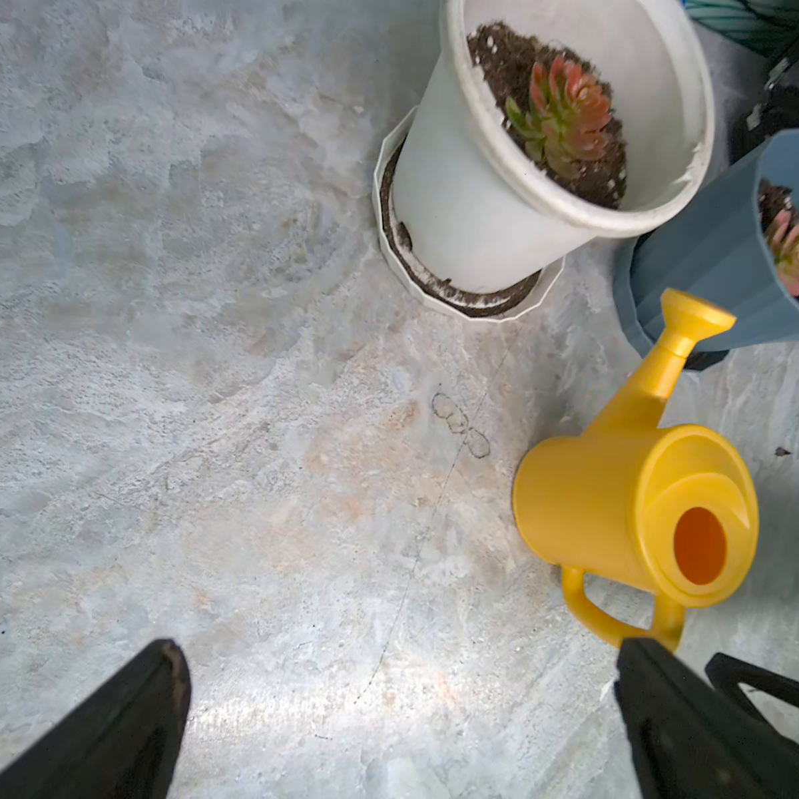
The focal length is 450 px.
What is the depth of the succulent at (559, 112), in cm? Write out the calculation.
Actual span ~ 5.8 cm
Endpoints: (531, 78), (596, 159)
Span in the image = sqrt((596 - 531)**2 + (159 - 78)**2) = 104 px
Depth = focal length * actual span / span in the image = 450 * 5.8 / 104 = 25.1 cm
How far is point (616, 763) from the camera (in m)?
0.350
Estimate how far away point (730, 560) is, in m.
0.254
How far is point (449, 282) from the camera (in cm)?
33.5
